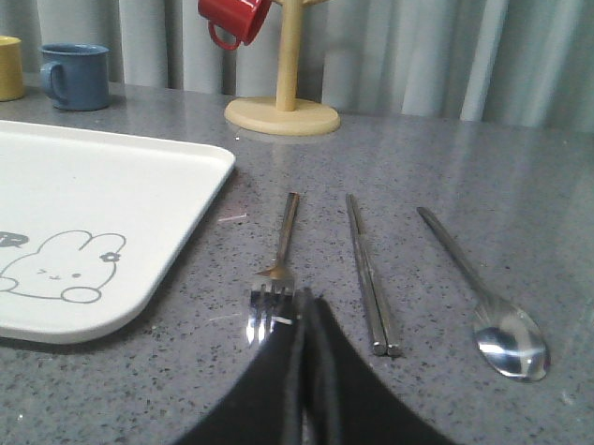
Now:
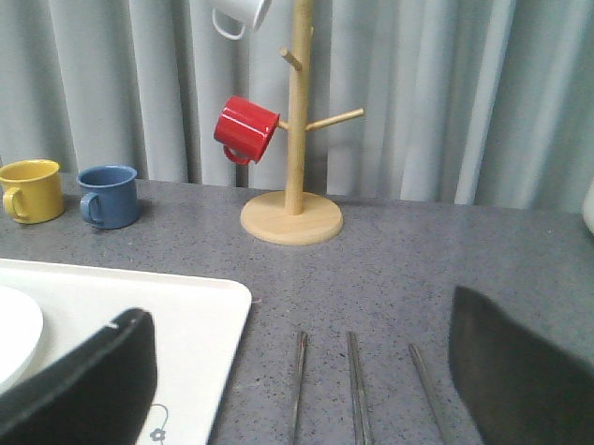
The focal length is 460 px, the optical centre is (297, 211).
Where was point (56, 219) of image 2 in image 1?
[14, 101]
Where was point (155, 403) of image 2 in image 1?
[110, 232]
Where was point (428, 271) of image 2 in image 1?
[436, 160]
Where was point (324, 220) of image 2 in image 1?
[320, 116]
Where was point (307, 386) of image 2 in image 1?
[299, 232]
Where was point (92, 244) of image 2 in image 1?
[52, 120]
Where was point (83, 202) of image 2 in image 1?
[44, 73]
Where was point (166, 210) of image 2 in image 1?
[141, 103]
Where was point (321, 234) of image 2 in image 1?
[316, 127]
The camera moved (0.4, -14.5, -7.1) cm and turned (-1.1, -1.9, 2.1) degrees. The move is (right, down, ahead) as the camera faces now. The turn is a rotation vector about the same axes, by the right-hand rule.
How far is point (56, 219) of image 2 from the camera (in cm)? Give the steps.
Same point in image 1: (14, 101)
Lens distortion: small
With the camera's turn undone = (14, 101) rotated by (1.1, 1.9, -2.1) degrees = (29, 104)
Disparity in y = 104 − 219 = -115 px
Pixels from centre = 104 − 211 = -107 px
Depth = (focal length × move down − pixels from centre × move ahead) ÷ disparity = (460 × (-14.5) − (-107) × (-7.1)) ÷ (-115) = (-6670 − 759.7) ÷ (-115) = -7429.7 ÷ (-115) = 64.6 cm
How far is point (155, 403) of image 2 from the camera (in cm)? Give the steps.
Same point in image 1: (110, 232)
Lens distortion: small
With the camera's turn undone = (110, 232) rotated by (1.1, 1.9, -2.1) degrees = (128, 229)
Disparity in y = 229 − 403 = -174 px
Pixels from centre = 229 − 211 = 18 px
Depth = (focal length × move down − pixels from centre × move ahead) ÷ disparity = (460 × (-14.5) − 18 × (-7.1)) ÷ (-174) = (-6670 − (-127.8)) ÷ (-174) = -6542.2 ÷ (-174) = 37.6 cm
